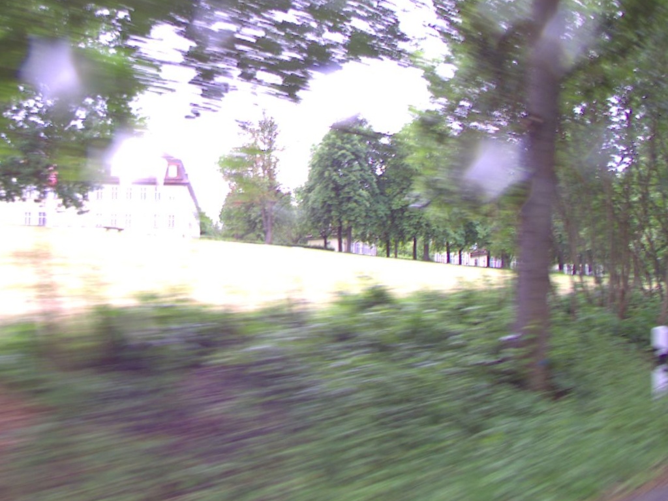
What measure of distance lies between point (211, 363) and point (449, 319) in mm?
4576

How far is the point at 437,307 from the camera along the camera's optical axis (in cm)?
1025

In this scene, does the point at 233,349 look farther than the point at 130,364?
Yes

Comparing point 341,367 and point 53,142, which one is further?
point 341,367

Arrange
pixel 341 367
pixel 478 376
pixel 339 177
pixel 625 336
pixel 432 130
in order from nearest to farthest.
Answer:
pixel 341 367 → pixel 478 376 → pixel 625 336 → pixel 432 130 → pixel 339 177

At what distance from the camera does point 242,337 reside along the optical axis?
7811mm

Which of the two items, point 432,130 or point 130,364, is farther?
point 432,130

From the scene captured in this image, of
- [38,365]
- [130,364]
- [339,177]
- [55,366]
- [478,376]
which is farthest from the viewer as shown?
[339,177]

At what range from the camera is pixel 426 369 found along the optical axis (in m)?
8.05

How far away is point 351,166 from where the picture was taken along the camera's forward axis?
241ft

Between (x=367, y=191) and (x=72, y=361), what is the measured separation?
68793 millimetres

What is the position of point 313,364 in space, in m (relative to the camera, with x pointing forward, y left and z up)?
(7.35, 0.24, -1.24)

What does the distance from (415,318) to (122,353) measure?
169 inches

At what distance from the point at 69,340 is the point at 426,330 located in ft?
15.8

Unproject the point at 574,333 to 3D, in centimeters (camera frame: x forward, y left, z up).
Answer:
(1042, -352, -120)

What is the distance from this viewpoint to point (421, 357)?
27.2 ft

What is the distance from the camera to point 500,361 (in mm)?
8348

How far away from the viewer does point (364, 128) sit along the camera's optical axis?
645cm

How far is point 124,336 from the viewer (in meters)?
6.00

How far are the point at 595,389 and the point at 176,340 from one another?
17.3ft

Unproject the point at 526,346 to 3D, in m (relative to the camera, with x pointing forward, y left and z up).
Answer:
(8.39, -2.29, -1.14)

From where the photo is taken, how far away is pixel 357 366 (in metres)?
7.34

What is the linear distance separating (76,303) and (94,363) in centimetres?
482
